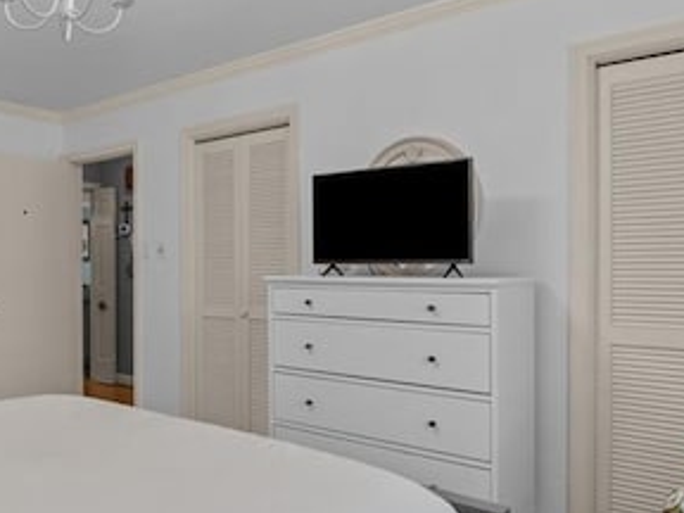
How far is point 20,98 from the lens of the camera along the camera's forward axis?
421 cm

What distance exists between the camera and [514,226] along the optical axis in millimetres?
3148

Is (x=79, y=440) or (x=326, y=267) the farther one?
(x=326, y=267)

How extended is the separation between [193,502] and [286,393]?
1.72m

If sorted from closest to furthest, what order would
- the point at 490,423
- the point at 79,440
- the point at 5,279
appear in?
the point at 79,440 → the point at 490,423 → the point at 5,279

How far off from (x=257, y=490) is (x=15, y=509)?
0.53m

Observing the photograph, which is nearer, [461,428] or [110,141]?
[461,428]

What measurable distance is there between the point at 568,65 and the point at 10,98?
3331mm

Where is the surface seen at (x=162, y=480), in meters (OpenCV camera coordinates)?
(-0.42, 0.53, 1.54)

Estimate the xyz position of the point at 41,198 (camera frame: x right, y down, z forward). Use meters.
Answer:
(-2.15, -0.42, 4.49)

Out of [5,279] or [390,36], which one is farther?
[5,279]

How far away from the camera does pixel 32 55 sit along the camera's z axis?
11.2 ft

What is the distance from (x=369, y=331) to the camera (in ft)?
9.58

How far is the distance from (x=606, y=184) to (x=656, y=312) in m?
0.53

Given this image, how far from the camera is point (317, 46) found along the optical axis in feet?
11.8

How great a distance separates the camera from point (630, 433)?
3.01 meters

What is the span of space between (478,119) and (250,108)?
130cm

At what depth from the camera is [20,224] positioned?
4336 mm

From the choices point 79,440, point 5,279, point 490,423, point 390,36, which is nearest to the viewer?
point 79,440

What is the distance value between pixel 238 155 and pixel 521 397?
2044 mm

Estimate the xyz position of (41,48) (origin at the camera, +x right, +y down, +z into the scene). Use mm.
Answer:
(-1589, -1111, 3313)

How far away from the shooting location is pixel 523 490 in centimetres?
294

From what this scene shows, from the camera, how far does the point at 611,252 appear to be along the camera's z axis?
3027 millimetres
